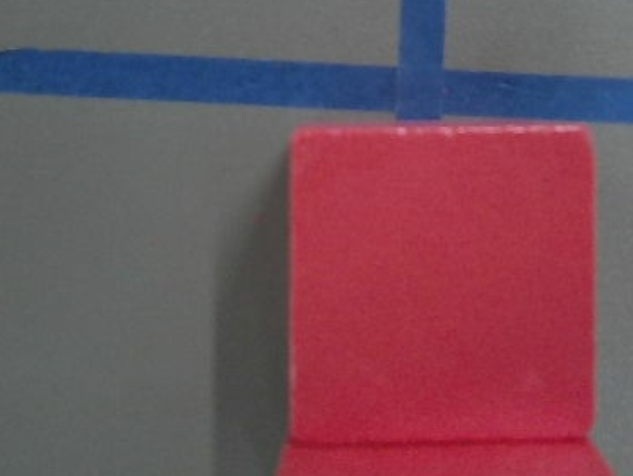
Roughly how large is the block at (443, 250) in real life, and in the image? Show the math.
True size ~ 5.4 cm
Edge pixels: (443, 124), (443, 442)
Size in the image = 442 - 124 = 318 px
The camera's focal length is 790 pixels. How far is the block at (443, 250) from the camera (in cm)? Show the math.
Distance from the camera = focal length * true size / size in the image = 790 * 5.4 / 318 = 13.4 cm
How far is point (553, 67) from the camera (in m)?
0.175
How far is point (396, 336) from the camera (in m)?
0.135
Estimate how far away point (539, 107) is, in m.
0.176
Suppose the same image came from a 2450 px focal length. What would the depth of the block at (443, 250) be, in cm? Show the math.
Distance from the camera = focal length * true size / size in the image = 2450 * 5.4 / 318 = 41.6 cm
